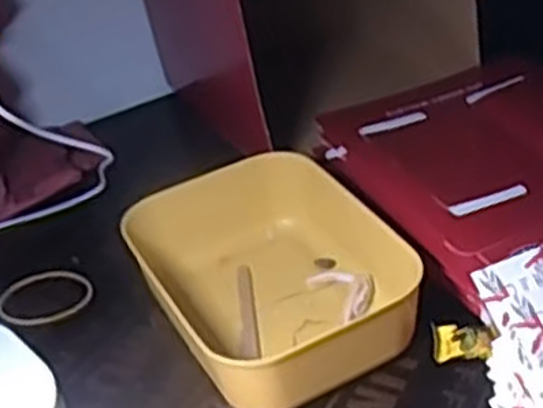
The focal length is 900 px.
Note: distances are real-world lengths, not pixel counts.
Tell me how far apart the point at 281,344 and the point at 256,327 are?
2.2cm

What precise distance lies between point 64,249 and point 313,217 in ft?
0.64

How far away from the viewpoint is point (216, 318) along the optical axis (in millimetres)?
604

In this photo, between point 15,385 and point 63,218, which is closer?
point 15,385

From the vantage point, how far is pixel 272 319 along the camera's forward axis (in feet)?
1.92

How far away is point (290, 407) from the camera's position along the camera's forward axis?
503mm

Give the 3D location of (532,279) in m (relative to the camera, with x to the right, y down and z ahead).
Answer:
(0.136, 0.040, 0.456)

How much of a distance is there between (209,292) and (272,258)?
0.178ft

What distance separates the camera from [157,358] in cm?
58.4

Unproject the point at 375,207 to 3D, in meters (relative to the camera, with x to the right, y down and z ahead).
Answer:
(0.070, 0.002, 0.599)

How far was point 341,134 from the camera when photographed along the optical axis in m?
0.69

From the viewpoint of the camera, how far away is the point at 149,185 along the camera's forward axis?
901 millimetres

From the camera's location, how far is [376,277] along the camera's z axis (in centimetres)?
59.5

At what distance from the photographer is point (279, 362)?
49.7cm

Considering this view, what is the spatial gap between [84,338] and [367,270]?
19.4cm

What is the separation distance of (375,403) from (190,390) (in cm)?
11.4

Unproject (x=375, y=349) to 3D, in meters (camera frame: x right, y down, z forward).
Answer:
(0.061, 0.085, 0.521)

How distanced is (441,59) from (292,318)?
12.72 inches

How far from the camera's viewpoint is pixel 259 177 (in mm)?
664
